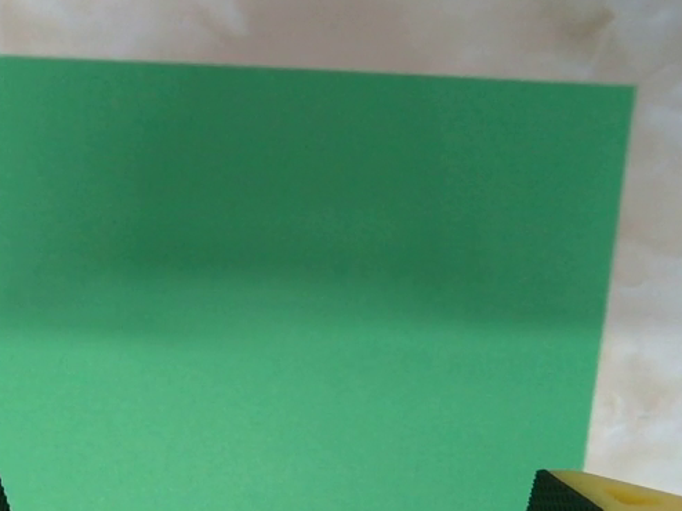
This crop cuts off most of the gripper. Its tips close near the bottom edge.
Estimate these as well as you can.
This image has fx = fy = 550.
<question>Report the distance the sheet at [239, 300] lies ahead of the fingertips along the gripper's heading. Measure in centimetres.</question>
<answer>It's 5.4 centimetres.</answer>
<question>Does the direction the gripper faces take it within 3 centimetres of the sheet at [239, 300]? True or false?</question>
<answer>True.</answer>
